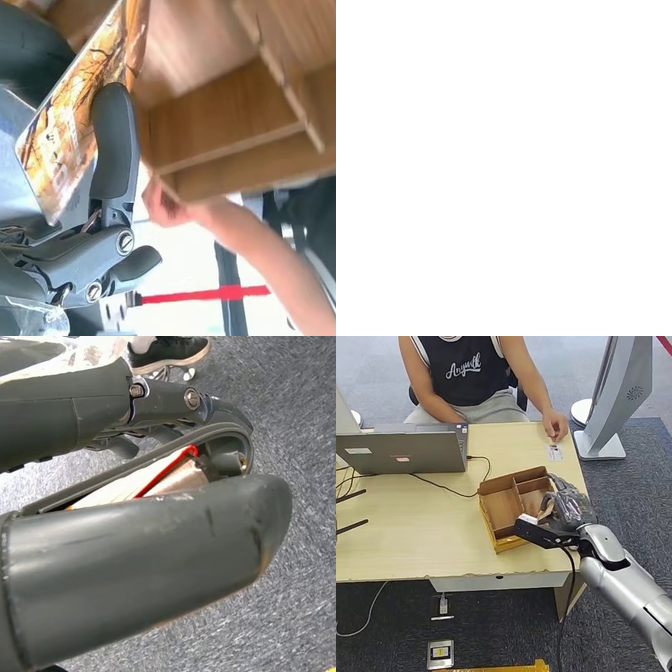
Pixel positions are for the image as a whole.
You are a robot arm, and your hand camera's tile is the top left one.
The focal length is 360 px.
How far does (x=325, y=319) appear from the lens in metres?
0.753

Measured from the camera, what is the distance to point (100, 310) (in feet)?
3.893

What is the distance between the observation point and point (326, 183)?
896mm

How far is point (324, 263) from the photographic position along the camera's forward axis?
0.844 m
